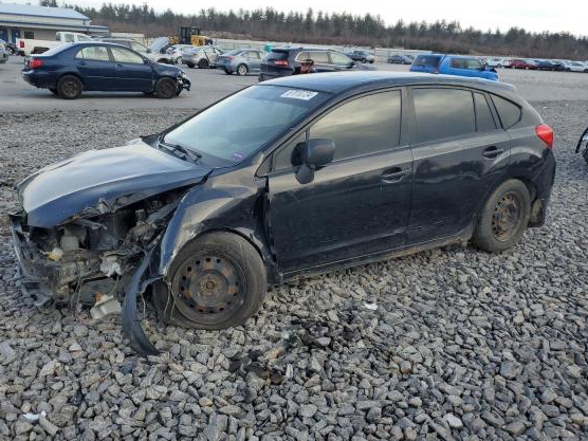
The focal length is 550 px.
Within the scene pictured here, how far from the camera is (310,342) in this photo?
364 cm

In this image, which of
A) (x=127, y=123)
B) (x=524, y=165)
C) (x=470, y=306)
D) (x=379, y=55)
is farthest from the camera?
(x=379, y=55)

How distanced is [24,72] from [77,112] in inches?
144

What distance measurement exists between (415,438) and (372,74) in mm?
3006

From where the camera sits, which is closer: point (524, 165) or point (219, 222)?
point (219, 222)

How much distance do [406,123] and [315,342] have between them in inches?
76.1

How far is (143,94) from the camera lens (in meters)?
17.1

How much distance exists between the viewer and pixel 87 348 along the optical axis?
134 inches

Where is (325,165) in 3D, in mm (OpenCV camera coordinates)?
(225, -398, 3949)

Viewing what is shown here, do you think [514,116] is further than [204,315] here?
Yes

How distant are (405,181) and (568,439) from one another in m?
2.08

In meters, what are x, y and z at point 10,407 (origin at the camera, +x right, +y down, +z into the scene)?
(-1.50, 0.99, 2.86)

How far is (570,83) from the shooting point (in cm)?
3909

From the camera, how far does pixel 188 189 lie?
3.64 m

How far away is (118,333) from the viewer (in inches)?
141

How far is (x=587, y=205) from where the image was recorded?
23.4ft

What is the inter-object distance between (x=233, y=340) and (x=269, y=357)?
1.00ft

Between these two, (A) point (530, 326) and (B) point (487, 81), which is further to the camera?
(B) point (487, 81)

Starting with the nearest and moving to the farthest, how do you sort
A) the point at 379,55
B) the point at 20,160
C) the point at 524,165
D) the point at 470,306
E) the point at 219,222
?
the point at 219,222 → the point at 470,306 → the point at 524,165 → the point at 20,160 → the point at 379,55

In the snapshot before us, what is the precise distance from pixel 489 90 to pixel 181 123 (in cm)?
283

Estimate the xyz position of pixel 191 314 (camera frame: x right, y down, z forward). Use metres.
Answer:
(-0.68, 0.63, 3.63)

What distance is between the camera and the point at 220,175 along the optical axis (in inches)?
145

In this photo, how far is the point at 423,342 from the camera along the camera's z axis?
12.2ft
